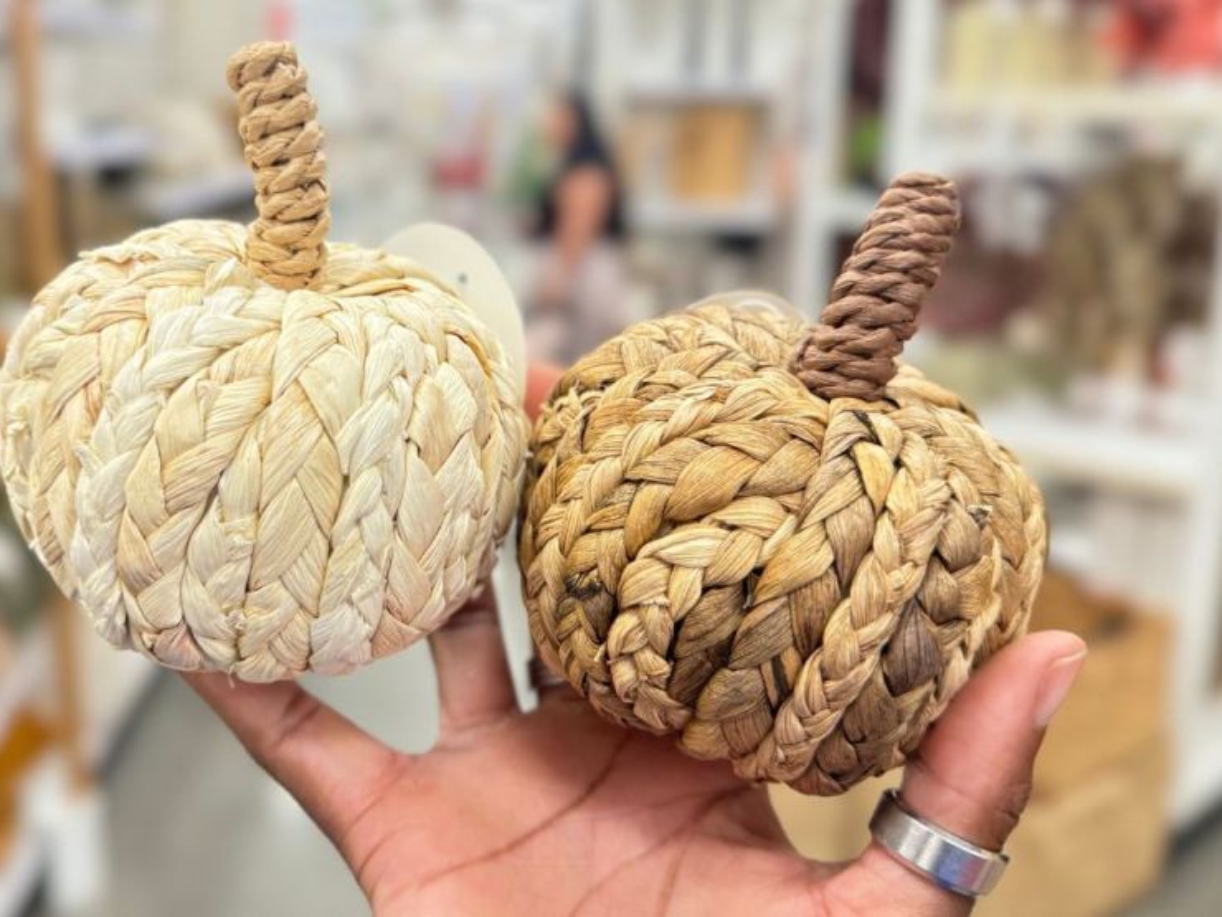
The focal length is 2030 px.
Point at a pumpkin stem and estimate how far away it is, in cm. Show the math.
Location: (281, 164)
Opposite edges: (268, 42), (298, 286)
Span in pixels = √((298 − 268)² + (286 − 42)²) = 246 px
Actual span ≈ 4.1 cm
Distance from the camera = focal length × actual span ÷ span in pixels = 2030 × 4.1 ÷ 246 = 33.8 cm
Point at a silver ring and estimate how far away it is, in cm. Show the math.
Location: (935, 850)
Opposite edges: (872, 813), (996, 884)
Span in pixels = √((996 − 872)² + (884 − 813)²) = 143 px
Actual span ≈ 2.4 cm
Distance from the camera = focal length × actual span ÷ span in pixels = 2030 × 2.4 ÷ 143 = 34.1 cm
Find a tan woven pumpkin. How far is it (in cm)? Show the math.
Location: (258, 425)
Opposite edges: (233, 58), (312, 668)
Span in pixels = √((312 − 233)² + (668 − 58)²) = 615 px
Actual span ≈ 10.0 cm
Distance from the camera = focal length × actual span ÷ span in pixels = 2030 × 10.0 ÷ 615 = 33.0 cm
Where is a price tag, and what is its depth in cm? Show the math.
Location: (469, 283)
Opposite edges: (418, 223), (525, 390)
Span in pixels = √((525 − 418)² + (390 − 223)²) = 198 px
Actual span ≈ 3.7 cm
Distance from the camera = focal length × actual span ÷ span in pixels = 2030 × 3.7 ÷ 198 = 37.9 cm
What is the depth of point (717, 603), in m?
0.323
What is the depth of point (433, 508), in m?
0.330
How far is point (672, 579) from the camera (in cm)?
32.4
